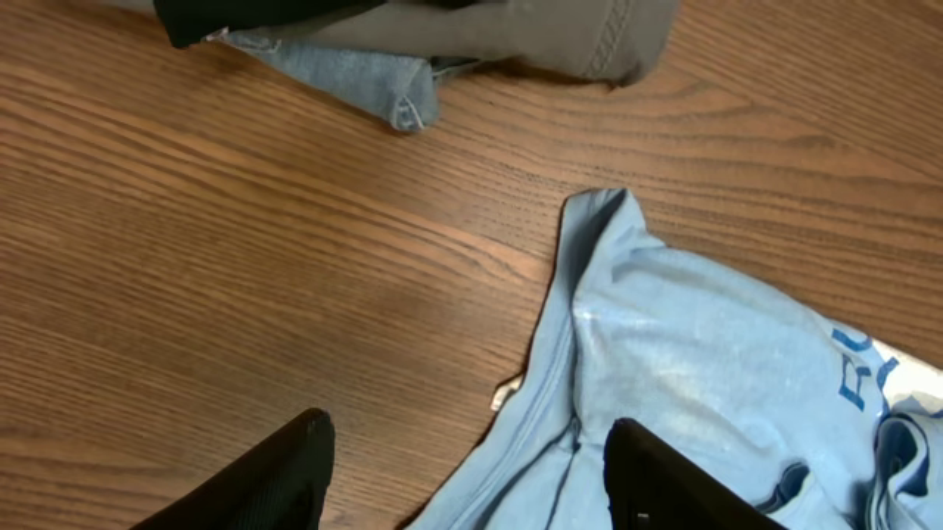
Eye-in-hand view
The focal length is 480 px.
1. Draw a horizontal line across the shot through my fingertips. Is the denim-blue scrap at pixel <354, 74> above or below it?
above
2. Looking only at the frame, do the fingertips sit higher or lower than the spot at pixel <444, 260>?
lower
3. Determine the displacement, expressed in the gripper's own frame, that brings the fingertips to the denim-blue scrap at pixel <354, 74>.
left 2.0 inches / up 2.2 inches / forward 5.8 inches
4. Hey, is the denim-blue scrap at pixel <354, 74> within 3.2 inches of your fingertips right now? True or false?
false
